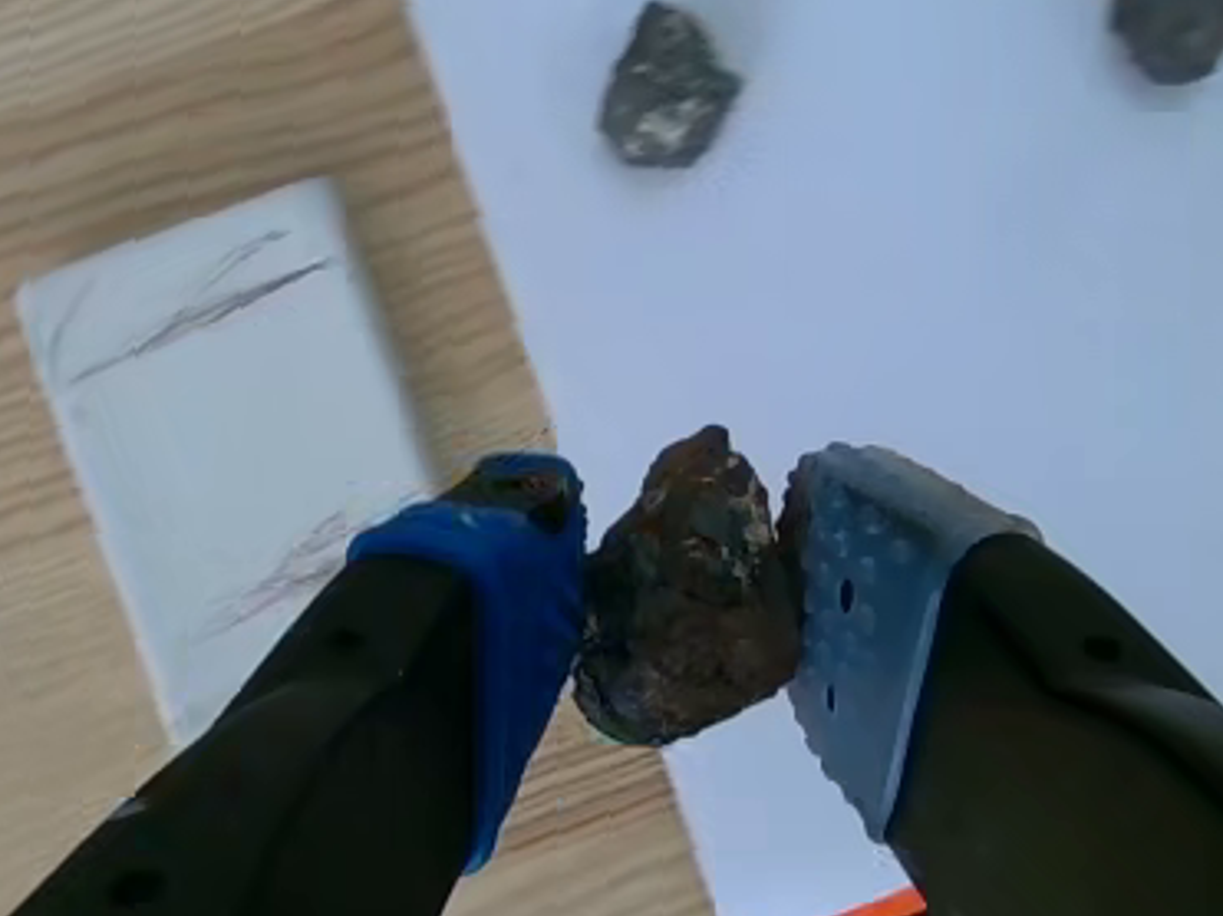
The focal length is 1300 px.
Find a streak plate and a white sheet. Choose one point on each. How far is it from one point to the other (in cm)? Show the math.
Streak plate: at (212, 433), depth ≈ 23.6 cm
White sheet: at (1086, 285), depth ≈ 24.6 cm
Offset in the image plane ≈ 16.6 cm
Depth offset = 24.6 - 23.6 = 1.0 cm
Total distance = sqrt(offset in the image plane^2 + depth offset^2) = sqrt(16.6^2 + 1.0^2) = 16.6 cm
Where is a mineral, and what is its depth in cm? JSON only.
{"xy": [687, 591], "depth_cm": 12.8}
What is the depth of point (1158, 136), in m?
0.244
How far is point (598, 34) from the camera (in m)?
0.245
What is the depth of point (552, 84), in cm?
24.6
